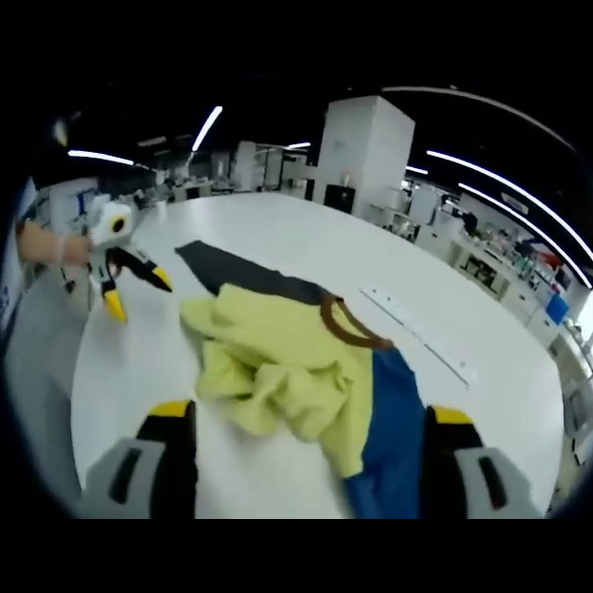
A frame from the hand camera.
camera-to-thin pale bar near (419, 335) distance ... 12.3 in
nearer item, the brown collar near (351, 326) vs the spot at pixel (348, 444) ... the spot at pixel (348, 444)
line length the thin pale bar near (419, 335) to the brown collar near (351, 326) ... 5.5 in
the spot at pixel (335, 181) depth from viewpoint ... 101.7 in
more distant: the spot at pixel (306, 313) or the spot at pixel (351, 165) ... the spot at pixel (351, 165)
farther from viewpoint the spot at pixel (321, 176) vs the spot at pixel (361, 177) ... the spot at pixel (321, 176)
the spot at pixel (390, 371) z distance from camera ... 9.2 in
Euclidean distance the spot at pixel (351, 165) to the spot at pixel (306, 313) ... 109.3 in
